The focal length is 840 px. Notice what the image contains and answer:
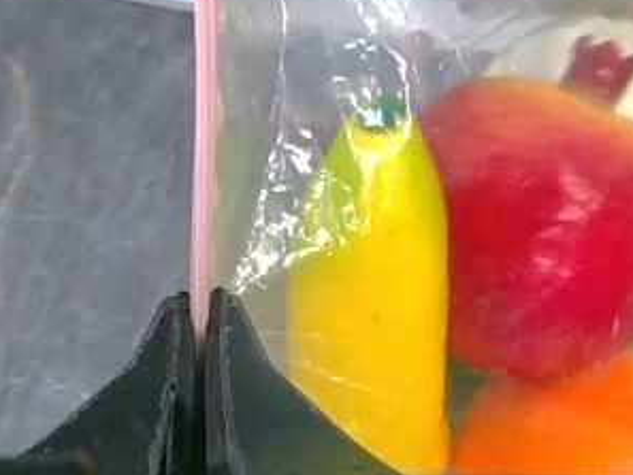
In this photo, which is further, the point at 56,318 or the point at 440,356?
the point at 56,318

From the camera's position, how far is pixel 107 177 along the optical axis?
1.765 ft

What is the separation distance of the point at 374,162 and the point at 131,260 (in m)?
0.386

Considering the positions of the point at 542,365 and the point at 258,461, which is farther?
the point at 542,365

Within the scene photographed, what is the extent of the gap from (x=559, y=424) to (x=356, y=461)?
0.140 meters

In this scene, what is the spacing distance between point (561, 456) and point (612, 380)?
0.085 ft

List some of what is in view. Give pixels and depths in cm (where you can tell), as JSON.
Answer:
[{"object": "red pomegranate", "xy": [563, 218], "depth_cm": 19.8}, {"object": "pinkish zipper", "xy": [203, 15]}]

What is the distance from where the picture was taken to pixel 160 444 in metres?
0.084

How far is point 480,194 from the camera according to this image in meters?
0.203

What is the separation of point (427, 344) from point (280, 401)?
79 millimetres

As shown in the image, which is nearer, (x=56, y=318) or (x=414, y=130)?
(x=414, y=130)

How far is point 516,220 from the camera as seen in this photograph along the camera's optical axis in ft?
0.654

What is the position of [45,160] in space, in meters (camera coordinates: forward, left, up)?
(0.556, 0.186, 0.053)

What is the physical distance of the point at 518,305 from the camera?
0.657 ft

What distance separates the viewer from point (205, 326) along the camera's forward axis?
0.127m

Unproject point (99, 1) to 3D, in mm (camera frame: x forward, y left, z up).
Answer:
(556, 149, 163)

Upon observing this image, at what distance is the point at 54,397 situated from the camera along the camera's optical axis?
21.02 inches

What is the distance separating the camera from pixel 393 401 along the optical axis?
0.551 ft
